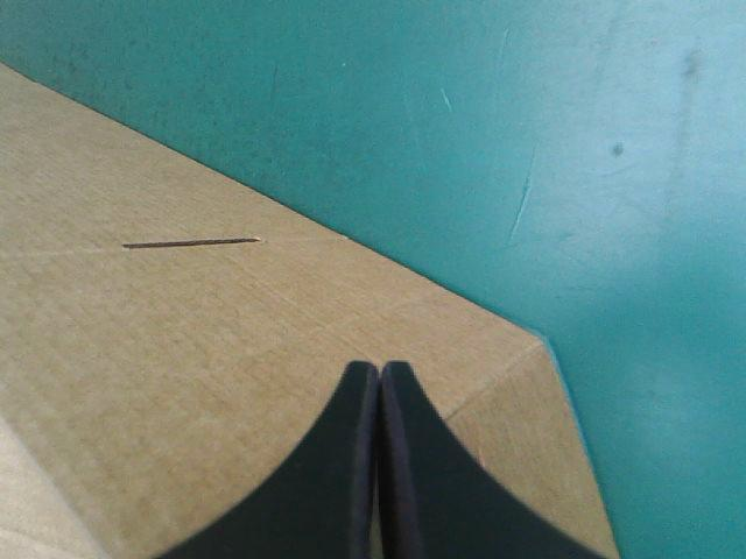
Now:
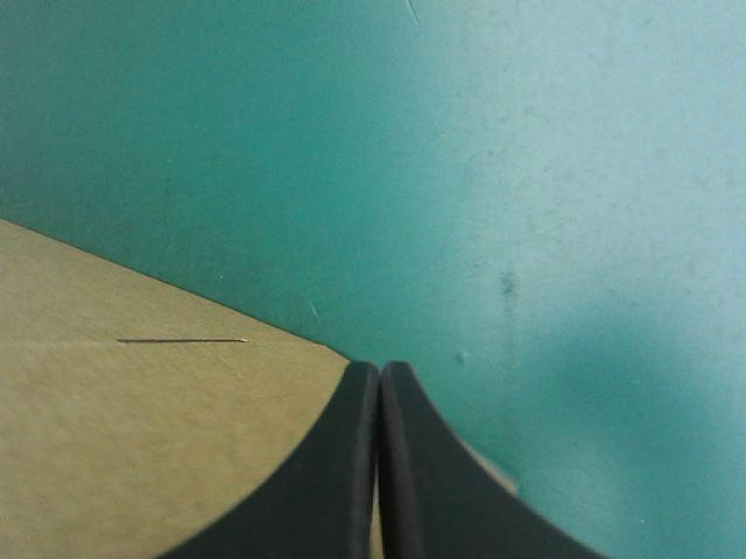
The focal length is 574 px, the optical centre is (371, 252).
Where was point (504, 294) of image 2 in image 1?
[684, 75]
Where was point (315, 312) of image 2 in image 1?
[447, 102]
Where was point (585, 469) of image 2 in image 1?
out of view
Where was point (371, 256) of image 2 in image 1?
[521, 36]
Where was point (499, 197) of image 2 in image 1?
out of view
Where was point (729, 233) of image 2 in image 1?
out of view
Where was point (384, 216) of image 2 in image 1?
out of view
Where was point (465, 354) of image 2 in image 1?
[624, 146]
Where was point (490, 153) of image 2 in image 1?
out of view
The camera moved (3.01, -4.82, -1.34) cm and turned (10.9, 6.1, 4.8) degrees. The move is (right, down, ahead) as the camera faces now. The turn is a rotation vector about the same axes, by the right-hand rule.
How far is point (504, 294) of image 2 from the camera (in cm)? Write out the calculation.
Match in image 1: (684, 75)
Lens distortion: small
Without the rotation = (684, 75) rotated by (-10.9, -6.1, -4.8) degrees = (588, 174)
Shift in y = 174 - 294 = -120 px
Pixels from centre = 174 - 252 = -78 px
Depth = (focal length × move down - pixels from centre × move ahead) / shift = (574 × (-4.82) - (-78) × (-1.34)) / (-120) = (-2766.68 - 104.52) / (-120) = -2871.2 / (-120) = 23.9 cm
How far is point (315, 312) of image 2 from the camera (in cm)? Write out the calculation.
Match in image 1: (447, 102)
Lens distortion: small
Without the rotation = (447, 102) rotated by (-10.9, -6.1, -4.8) degrees = (376, 212)
Shift in y = 212 - 312 = -100 px
Pixels from centre = 212 - 252 = -40 px
Depth = (focal length × move down - pixels from centre × move ahead) / shift = (574 × (-4.82) - (-40) × (-1.34)) / (-100) = (-2766.68 - 53.6) / (-100) = -2820.28 / (-100) = 28.2 cm
